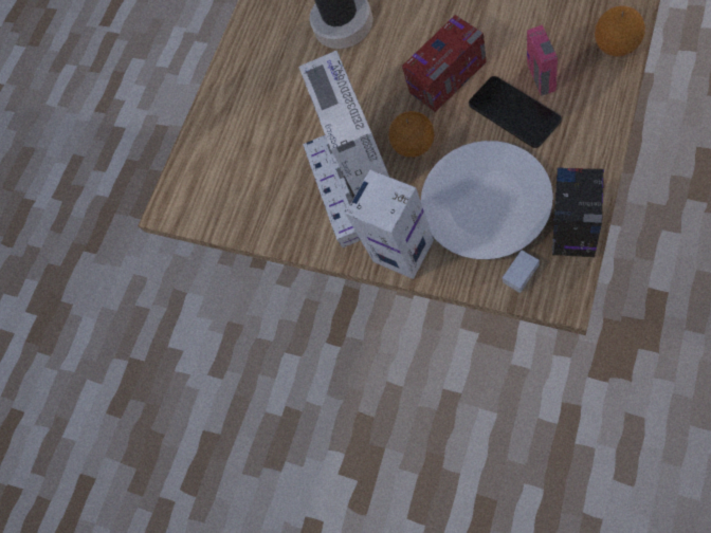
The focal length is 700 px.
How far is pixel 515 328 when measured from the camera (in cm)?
174.9

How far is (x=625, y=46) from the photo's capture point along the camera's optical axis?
1.102 metres

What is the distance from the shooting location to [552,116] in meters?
1.131

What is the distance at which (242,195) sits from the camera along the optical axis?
4.023 feet

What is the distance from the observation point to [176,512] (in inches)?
70.51

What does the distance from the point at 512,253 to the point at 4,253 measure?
1.742m

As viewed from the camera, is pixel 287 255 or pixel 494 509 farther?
pixel 494 509

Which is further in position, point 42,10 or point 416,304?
point 42,10

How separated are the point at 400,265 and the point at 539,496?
836 mm

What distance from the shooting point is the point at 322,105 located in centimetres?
102.1

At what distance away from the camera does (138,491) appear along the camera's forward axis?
1.835 metres

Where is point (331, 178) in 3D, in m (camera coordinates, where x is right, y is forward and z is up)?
(-0.038, 1.153, 0.145)

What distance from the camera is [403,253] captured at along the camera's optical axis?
100.6 centimetres

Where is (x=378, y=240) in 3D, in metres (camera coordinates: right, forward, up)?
(0.033, 0.995, 0.037)

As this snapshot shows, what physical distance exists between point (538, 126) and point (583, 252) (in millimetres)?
237

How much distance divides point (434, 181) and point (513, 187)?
128 mm

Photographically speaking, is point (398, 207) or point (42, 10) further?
point (42, 10)
